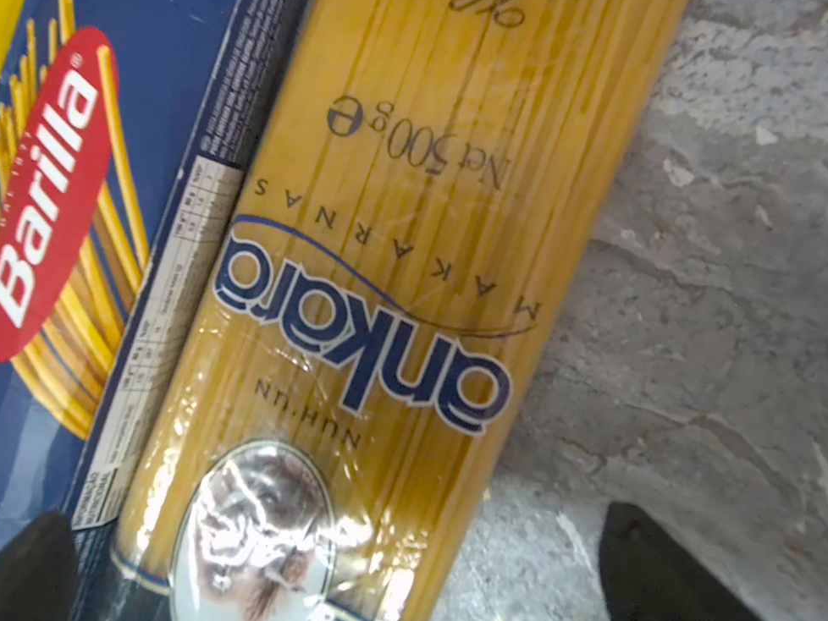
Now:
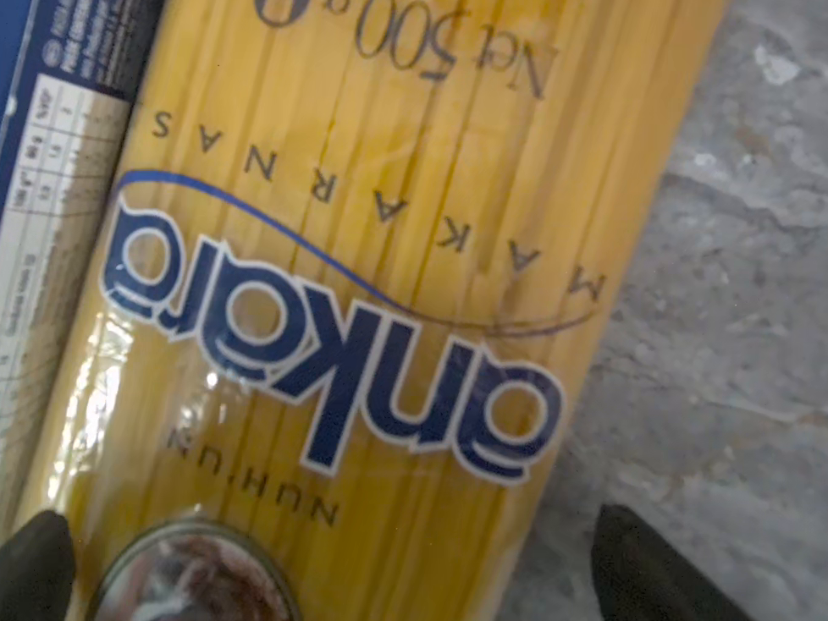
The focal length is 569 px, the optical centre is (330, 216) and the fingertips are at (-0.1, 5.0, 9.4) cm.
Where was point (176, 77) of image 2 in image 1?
[273, 159]
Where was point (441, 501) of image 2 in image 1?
[426, 440]
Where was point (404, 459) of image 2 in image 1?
[403, 410]
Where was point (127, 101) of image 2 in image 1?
[242, 171]
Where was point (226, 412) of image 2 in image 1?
[293, 371]
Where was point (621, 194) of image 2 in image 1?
[553, 252]
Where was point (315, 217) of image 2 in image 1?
[354, 252]
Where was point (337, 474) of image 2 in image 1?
[360, 415]
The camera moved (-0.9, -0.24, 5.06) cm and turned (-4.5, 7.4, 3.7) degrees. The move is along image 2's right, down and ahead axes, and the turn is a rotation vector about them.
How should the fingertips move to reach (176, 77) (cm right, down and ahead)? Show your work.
In image 1: (273, 159)
Lens distortion: small
Without the rotation = (273, 159) rotated by (4.5, -7.4, -3.7) degrees = (191, 118)
Disparity in y = 118 - 77 = 41 px
Pixels from centre = 118 - 216 = -98 px
Depth = (focal length * move down - pixels from centre * move ahead) / disparity = (569 * (-0.24) - (-98) * 5.06) / 41 = (-136.56 - (-495.88)) / 41 = 359.32 / 41 = 8.8 cm
Right of the camera = (x - centre x) * depth / focal length = (176 - 330) * 8.8 / 569 = -2.4 cm
Down from the camera = (y - centre y) * depth / focal length = (77 - 216) * 8.8 / 569 = -2.1 cm
Offset = (right, down, depth) - fingertips = (-2.4, -2.1, 8.8) - (-0.1, 5.0, 9.4) = (-2.3, -7.1, -0.6) cm
If I closed now, would that point be between the fingertips? no
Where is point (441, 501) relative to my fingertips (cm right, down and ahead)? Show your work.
In image 1: (426, 440)
Lens distortion: small
Without the rotation = (426, 440) rotated by (4.5, -7.4, -3.7) degrees = (362, 383)
Disparity in y = 383 - 501 = -118 px
Pixels from centre = 383 - 216 = 167 px
Depth = (focal length * move down - pixels from centre * move ahead) / disparity = (569 * (-0.24) - 167 * 5.06) / (-118) = (-136.56 - 845.02) / (-118) = -981.58 / (-118) = 8.3 cm
Right of the camera ~ 1.6 cm
Down from the camera ~ 3.9 cm
Offset = (right, down, depth) - fingertips = (1.6, 3.9, 8.3) - (-0.1, 5.0, 9.4) = (1.7, -1.1, -1.1) cm
If I closed now, would that point be between the fingertips? maybe
